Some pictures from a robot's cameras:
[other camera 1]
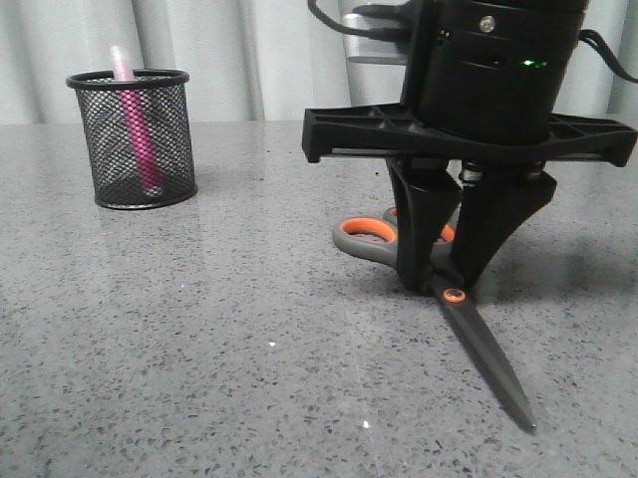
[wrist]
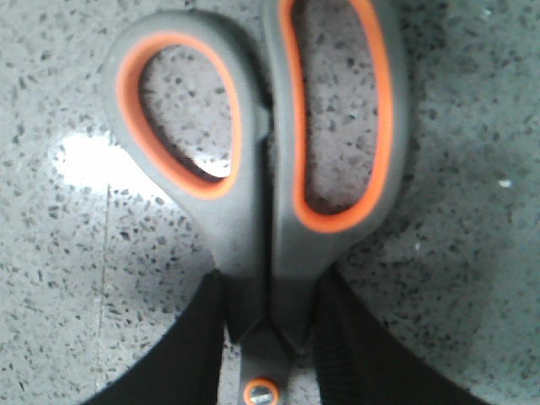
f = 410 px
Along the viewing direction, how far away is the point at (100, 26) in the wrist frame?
10.9 cm.

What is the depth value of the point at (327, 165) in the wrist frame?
11.3 cm.

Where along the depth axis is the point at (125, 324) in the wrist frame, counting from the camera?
12.7 cm.

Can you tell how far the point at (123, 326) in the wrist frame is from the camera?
12.7 cm.

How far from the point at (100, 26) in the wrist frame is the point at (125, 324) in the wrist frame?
8.5 cm.

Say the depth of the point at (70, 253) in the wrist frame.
12.3 cm.

